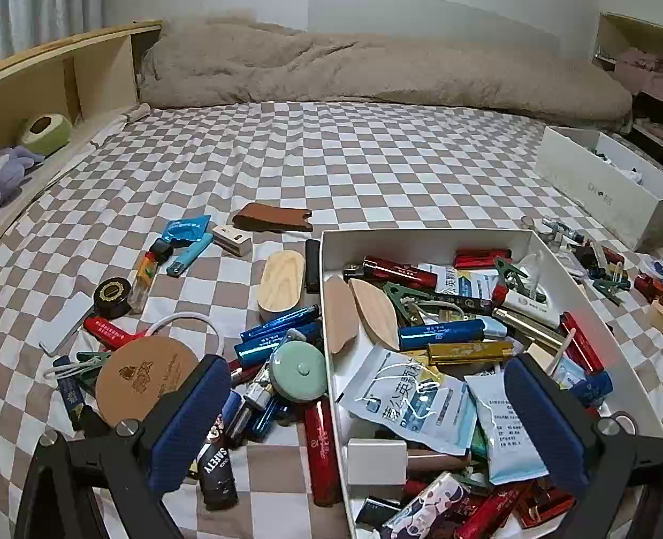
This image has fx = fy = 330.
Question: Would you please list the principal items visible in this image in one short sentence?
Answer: Visible are white boxes, red and blue cylinders, sealed packets, a mint-coloured round container, a brown disc, wooden oval pieces and green scissor-like tools.

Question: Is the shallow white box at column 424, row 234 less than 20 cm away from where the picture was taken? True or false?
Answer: False

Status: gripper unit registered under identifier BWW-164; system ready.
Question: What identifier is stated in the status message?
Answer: BWW-164

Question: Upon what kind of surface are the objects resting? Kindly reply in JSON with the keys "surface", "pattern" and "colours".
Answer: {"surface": "fabric-covered bed-like surface", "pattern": "checkered", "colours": ["white", "greyish brown"]}

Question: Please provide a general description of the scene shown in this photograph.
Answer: A white open box filled with assorted small items, including shiny red and blue cylinders and sealed packets, rests on a checkered cloth, with more small objects scattered around it. The dark jaws of a gripper are visible at the lower part of the view. A long brown cushion or rolled bedding lies at the back, near light-coloured shelving.

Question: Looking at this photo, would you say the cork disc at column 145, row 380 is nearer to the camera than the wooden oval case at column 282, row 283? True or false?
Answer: True

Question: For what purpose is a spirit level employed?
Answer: A spirit level is employed to check whether a surface is truly horizontal or vertical.

